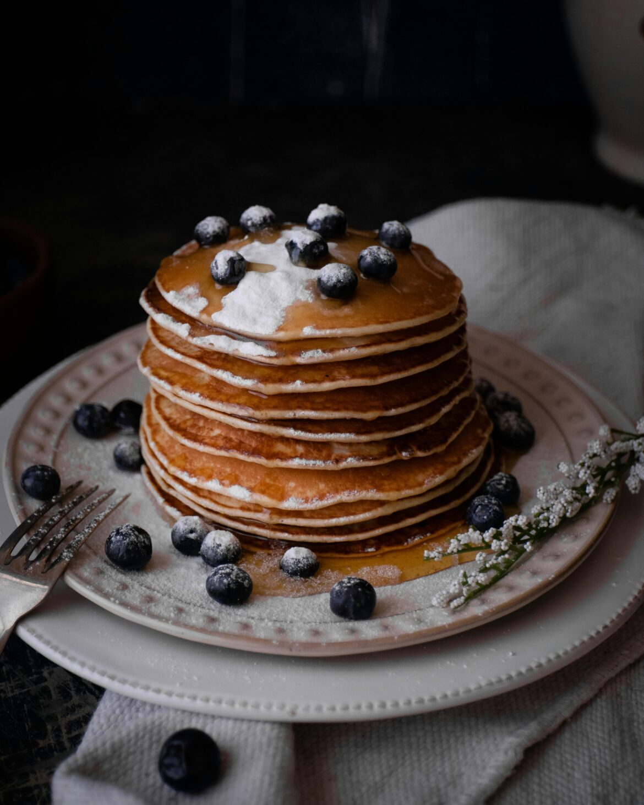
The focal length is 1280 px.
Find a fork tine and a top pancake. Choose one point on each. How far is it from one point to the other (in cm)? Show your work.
Fork tine: at (49, 526), depth ≈ 42.6 cm
Top pancake: at (298, 292), depth ≈ 42.0 cm
Gap across the image ≈ 11.3 cm
Depth gap = 42.6 − 42.0 = 0.6 cm
Total distance = √(gap across the image² + depth gap²) = √(11.3² + 0.6²) = 11.3 cm
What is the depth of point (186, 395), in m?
0.426
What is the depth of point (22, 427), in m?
0.482
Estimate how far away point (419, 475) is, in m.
0.434
